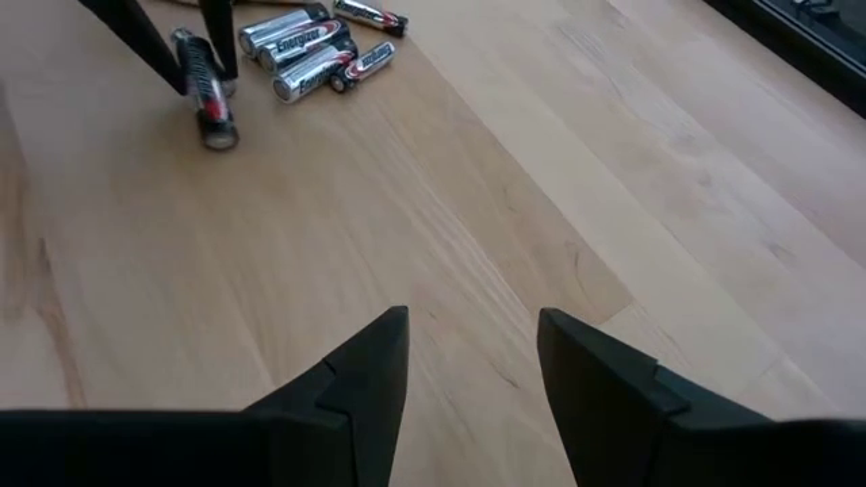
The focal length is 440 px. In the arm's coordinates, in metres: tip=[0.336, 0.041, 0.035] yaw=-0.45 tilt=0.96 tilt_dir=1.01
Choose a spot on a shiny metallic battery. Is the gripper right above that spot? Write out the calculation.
Shiny metallic battery: pixel (374, 60)
Where the gripper would land: (443, 380)
Gap right in the image ≈ -0.038 m
Gap up in the image ≈ 0.161 m
Image right, in the arm's axes = (cos(yaw), sin(yaw)) = (cos(-0.45), sin(-0.45)) = (0.900, -0.435)
Image up, in the arm's axes = (-sin(yaw), cos(yaw)) = (0.435, 0.900)
Move = gap right × image right + gap up × image up = -0.038 × (0.900, -0.435) + 0.161 × (0.435, 0.900) = (0.036, 0.161) m
Goal = tip + move = (0.336, 0.041) + (0.036, 0.161) = (0.372, 0.202) m
Distance to move = √(0.036² + 0.161²) = 0.165 m
Lined up (within 0.02 m)? 0.165 ≥ 0.02, so no
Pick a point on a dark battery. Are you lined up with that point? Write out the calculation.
Dark battery: pixel (194, 52)
Where the gripper would land: (443, 380)
Gap right in the image ≈ -0.113 m
Gap up in the image ≈ 0.128 m
Image right, in the arm's axes = (cos(yaw), sin(yaw)) = (cos(-0.45), sin(-0.45)) = (0.900, -0.435)
Image up, in the arm's axes = (-sin(yaw), cos(yaw)) = (0.435, 0.900)
Move = gap right × image right + gap up × image up = -0.113 × (0.900, -0.435) + 0.128 × (0.435, 0.900) = (-0.046, 0.164) m
Goal = tip + move = (0.336, 0.041) + (-0.046, 0.164) = (0.290, 0.205) m
Distance to move = √((-0.046)² + 0.164²) = 0.170 m
Lined up (within 0.02 m)? 0.170 ≥ 0.02, so no
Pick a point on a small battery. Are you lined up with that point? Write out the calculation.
Small battery: pixel (280, 53)
Where the gripper would land: (443, 380)
Gap right in the image ≈ -0.081 m
Gap up in the image ≈ 0.147 m
Image right, in the arm's axes = (cos(yaw), sin(yaw)) = (cos(-0.45), sin(-0.45)) = (0.900, -0.435)
Image up, in the arm's axes = (-sin(yaw), cos(yaw)) = (0.435, 0.900)
Move = gap right × image right + gap up × image up = -0.081 × (0.900, -0.435) + 0.147 × (0.435, 0.900) = (-0.009, 0.168) m
Goal = tip + move = (0.336, 0.041) + (-0.009, 0.168) = (0.327, 0.209) m
Distance to move = √((-0.009)² + 0.168²) = 0.168 m
Lined up (within 0.02 m)? 0.168 ≥ 0.02, so no
